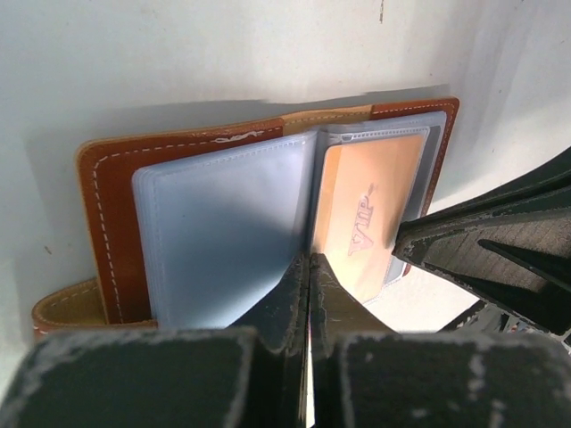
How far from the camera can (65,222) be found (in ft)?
0.329

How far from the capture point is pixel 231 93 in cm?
11.2

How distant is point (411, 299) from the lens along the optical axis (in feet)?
0.839

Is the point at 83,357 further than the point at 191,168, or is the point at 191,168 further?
the point at 191,168

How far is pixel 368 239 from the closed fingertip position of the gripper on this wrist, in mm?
34

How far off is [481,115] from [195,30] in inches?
6.70

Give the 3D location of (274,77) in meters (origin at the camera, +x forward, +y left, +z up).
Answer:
(0.118, 0.003, 0.042)

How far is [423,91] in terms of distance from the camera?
0.544ft

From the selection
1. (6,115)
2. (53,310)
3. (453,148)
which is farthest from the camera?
(453,148)

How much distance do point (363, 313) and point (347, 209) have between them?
0.067m

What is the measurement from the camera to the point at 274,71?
4.61 inches

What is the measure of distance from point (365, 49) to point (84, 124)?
0.094 metres

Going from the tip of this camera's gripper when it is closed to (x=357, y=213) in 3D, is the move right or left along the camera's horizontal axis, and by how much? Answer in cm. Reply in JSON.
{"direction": "right", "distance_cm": 1.9}

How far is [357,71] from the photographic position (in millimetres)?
137

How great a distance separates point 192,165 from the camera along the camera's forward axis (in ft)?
0.335

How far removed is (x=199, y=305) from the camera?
123 mm

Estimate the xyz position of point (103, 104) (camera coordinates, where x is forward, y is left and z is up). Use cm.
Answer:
(9.4, 4.3, 2.6)

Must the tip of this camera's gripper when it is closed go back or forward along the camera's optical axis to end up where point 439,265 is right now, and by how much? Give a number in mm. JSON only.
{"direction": "forward", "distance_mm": 21}

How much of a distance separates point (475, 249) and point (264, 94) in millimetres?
112

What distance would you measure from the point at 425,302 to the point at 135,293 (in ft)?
0.723

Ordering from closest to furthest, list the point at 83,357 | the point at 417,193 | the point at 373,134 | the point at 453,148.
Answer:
the point at 83,357, the point at 373,134, the point at 417,193, the point at 453,148

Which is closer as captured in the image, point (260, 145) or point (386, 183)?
point (260, 145)

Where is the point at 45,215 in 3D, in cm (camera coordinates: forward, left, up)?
(9.7, 5.8, 0.0)

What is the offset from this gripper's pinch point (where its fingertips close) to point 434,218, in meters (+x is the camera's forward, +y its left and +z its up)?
(0.020, -0.058, 0.017)

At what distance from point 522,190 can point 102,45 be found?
6.36 inches

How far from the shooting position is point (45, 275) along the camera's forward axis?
10.3 cm

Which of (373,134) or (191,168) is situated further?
(373,134)
